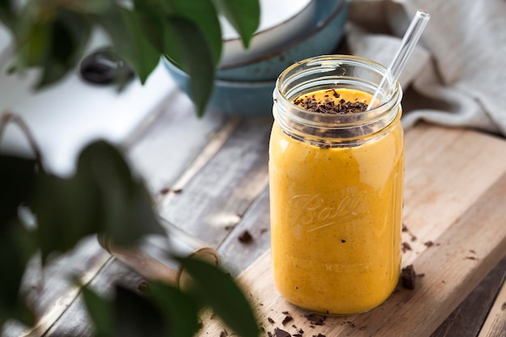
> How long is the glass mason jar located at 335,191 from one end to the other?
Options: 72 millimeters | 45 millimeters | 184 millimeters | 115 millimeters
184 millimeters
> Jaw opening for the threaded jar neck located at 327,81?
Options: 47 millimeters | 293 millimeters | 87 millimeters | 160 millimeters
87 millimeters
> Ignore everything else; how wide is the glass straw located at 402,53?
9 millimeters
> I need the width of the glass mason jar located at 335,191.
Options: 94 millimeters | 159 millimeters
94 millimeters
